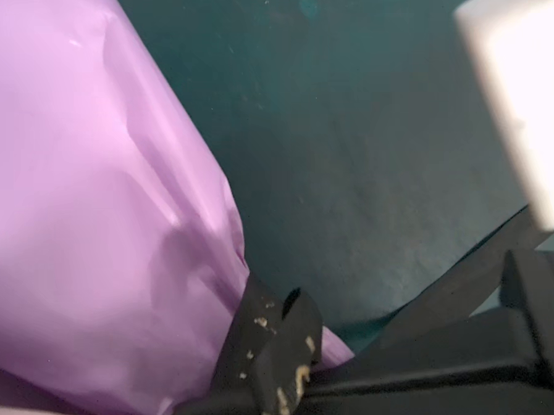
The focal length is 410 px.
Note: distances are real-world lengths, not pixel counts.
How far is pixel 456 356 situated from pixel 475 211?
179 mm

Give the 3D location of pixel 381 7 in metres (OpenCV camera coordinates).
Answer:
(0.063, -0.113, 0.256)

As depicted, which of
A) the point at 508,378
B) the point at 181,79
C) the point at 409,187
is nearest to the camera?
the point at 508,378

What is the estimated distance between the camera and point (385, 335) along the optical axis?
213 millimetres

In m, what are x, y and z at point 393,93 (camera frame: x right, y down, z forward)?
(0.068, -0.063, 0.249)

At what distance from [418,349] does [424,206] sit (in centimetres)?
14.6

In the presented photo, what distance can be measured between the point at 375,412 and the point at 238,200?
117 mm

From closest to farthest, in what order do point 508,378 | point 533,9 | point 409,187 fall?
1. point 533,9
2. point 508,378
3. point 409,187

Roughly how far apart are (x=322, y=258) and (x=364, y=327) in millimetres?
41

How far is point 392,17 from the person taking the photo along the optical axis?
259 millimetres

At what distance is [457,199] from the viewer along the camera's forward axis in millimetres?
257

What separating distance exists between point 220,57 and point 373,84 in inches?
3.62

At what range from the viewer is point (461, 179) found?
261 millimetres

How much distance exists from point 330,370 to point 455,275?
15.5 cm

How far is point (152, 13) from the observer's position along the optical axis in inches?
7.60

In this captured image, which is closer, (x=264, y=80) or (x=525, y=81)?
(x=525, y=81)

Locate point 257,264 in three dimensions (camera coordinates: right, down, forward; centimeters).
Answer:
(-1.0, 2.5, 19.5)

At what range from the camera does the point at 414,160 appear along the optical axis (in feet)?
0.810

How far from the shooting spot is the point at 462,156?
0.870 ft

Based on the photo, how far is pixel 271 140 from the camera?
209mm

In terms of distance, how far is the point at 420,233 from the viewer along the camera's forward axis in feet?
0.788

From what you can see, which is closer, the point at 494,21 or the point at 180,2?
the point at 494,21

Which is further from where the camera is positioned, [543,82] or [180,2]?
[180,2]
